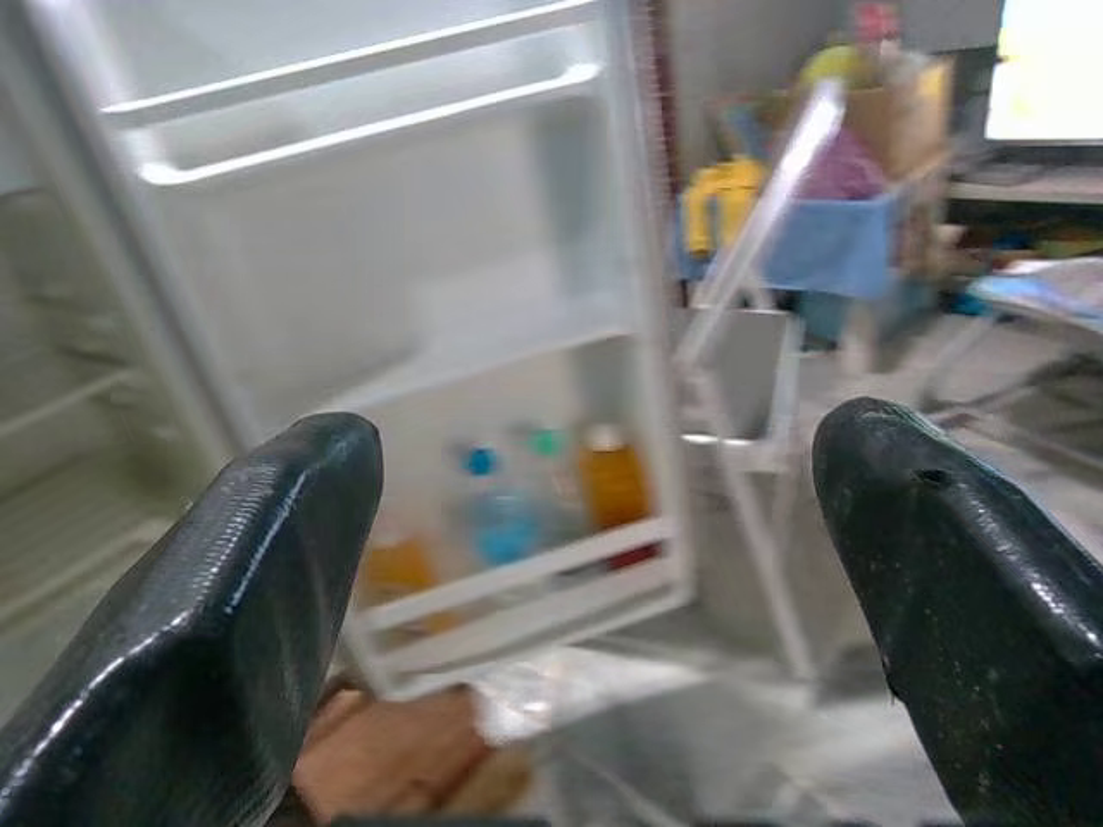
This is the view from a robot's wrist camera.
Estimate the offset from the camera to the bottle in metres, expressed along x right, y down, z forward. -> (-0.050, 0.117, 0.683)
